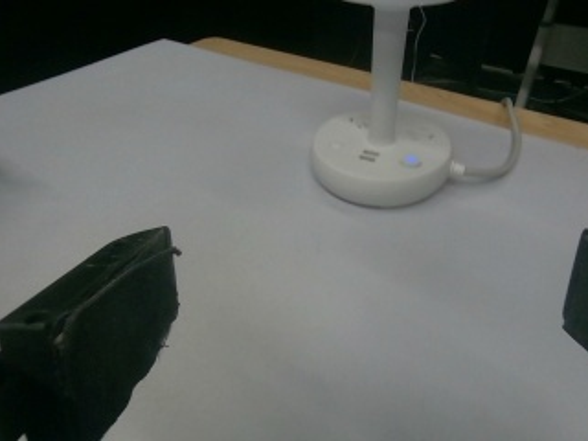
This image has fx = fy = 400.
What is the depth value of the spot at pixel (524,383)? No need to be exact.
about 19 centimeters
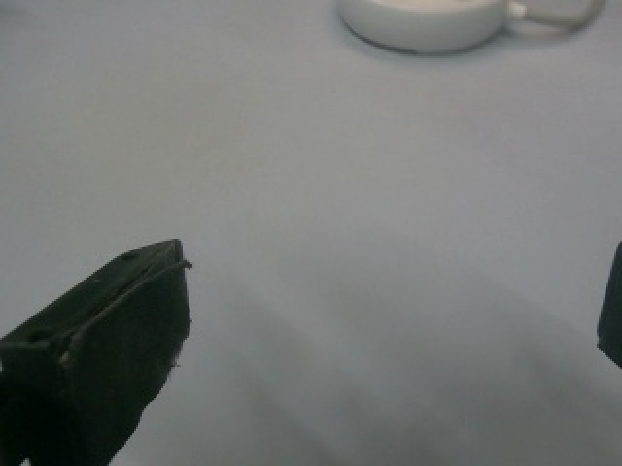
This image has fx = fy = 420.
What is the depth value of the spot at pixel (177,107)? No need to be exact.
about 24 centimeters
